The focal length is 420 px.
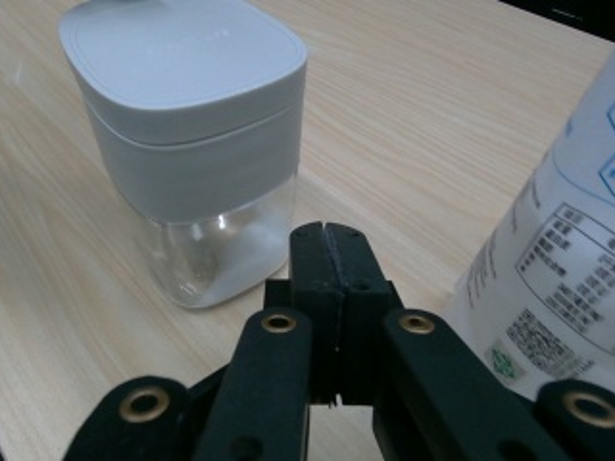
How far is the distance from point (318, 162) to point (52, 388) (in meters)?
0.20

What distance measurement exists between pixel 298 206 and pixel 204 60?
128 millimetres

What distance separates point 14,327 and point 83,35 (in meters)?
0.14

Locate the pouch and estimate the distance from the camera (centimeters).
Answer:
(612,239), 10.0 centimeters

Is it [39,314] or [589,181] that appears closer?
[589,181]

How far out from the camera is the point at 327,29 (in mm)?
410

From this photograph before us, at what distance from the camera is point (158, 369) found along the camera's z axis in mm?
181

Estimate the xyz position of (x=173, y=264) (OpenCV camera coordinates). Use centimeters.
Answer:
(-5.5, 1.4, 16.9)

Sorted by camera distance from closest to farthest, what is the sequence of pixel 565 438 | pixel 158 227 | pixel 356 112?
pixel 565 438 < pixel 158 227 < pixel 356 112

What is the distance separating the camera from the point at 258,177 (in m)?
0.15

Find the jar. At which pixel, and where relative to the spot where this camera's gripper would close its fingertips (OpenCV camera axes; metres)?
[198,260], offset (-0.048, 0.006, 0.056)

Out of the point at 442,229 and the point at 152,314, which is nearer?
the point at 152,314

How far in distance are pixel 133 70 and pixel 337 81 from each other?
247mm

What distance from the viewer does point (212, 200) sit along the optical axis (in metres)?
0.15

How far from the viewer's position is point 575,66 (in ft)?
1.32

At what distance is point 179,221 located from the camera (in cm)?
14.8

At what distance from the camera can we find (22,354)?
17.9 cm

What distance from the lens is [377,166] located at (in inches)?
11.15

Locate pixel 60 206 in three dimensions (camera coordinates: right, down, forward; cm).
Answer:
(-14.4, -1.4, 23.5)
